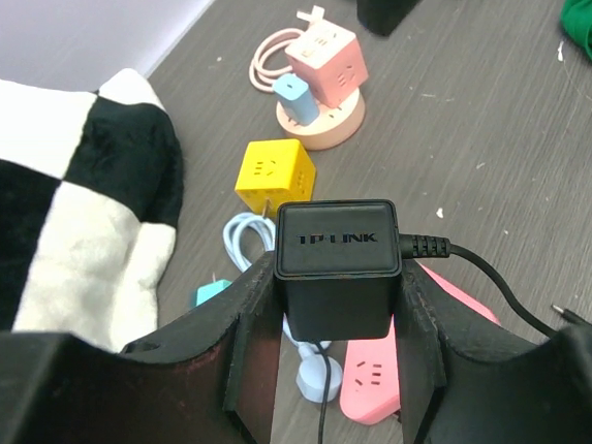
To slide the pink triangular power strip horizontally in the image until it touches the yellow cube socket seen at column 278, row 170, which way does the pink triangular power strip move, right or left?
left
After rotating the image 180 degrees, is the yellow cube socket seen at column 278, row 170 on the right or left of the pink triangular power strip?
right
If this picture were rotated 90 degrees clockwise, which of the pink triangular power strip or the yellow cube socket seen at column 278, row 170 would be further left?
the pink triangular power strip
